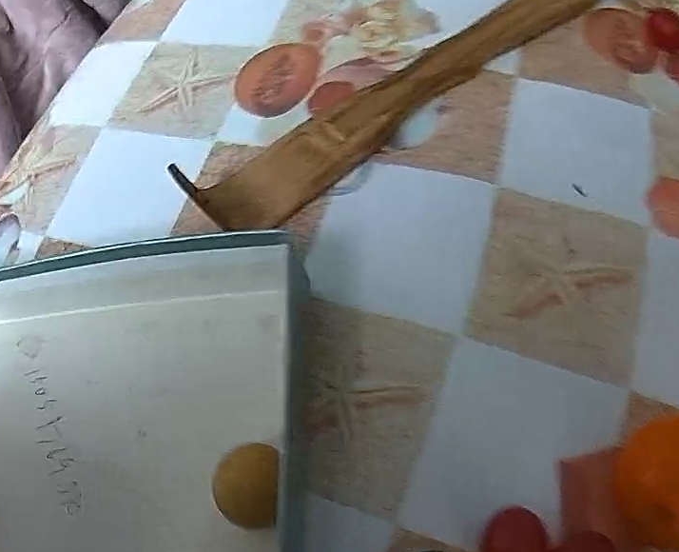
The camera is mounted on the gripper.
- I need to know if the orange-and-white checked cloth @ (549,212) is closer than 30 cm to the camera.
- Yes
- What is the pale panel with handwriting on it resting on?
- The patterned tablecloth
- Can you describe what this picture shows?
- A wooden tool with a bent end lies on a checked tablecloth printed with starfish and shells, near a pale panel with a dark edge and some round red and orange items.
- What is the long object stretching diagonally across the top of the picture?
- A wooden back-scratcher
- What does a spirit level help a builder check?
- It helps a builder check whether a surface is perfectly horizontal or vertical.
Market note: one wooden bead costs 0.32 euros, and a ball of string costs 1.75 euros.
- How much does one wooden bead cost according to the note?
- One wooden bead costs 0.32 euros.
